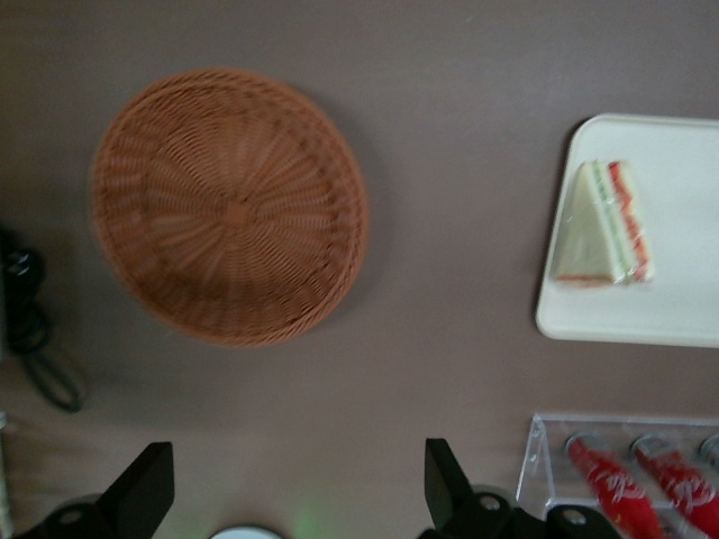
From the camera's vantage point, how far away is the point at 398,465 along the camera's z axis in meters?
0.63

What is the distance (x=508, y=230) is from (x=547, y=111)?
13.7 cm

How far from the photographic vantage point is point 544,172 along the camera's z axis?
0.50 meters

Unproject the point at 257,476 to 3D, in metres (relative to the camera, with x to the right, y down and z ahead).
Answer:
(-0.155, 0.298, 0.641)

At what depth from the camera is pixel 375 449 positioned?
0.62m

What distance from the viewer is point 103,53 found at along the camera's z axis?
46.2 cm

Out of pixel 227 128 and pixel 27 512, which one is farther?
pixel 27 512

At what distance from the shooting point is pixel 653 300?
54.4 centimetres

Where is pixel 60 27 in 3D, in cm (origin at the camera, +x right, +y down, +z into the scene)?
(-31.7, -26.0, 45.5)

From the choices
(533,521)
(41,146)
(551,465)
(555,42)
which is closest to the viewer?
(533,521)

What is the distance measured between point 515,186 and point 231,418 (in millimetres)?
482

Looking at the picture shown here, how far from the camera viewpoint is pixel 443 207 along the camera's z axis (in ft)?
1.68

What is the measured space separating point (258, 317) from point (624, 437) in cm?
53.3

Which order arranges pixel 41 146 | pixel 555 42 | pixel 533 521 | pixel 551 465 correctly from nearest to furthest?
pixel 533 521 < pixel 555 42 < pixel 41 146 < pixel 551 465

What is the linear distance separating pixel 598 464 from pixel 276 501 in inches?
17.96

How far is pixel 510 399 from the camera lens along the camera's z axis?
23.41 inches

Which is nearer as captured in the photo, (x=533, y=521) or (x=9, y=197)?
(x=533, y=521)

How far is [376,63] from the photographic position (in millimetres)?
463

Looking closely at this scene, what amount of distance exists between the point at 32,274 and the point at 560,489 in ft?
2.53

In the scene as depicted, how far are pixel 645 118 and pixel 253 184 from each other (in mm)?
438

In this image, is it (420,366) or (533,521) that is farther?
(420,366)

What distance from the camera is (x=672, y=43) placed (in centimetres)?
45.5

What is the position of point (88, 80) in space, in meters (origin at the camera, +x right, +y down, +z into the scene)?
(-0.298, -0.212, 0.470)
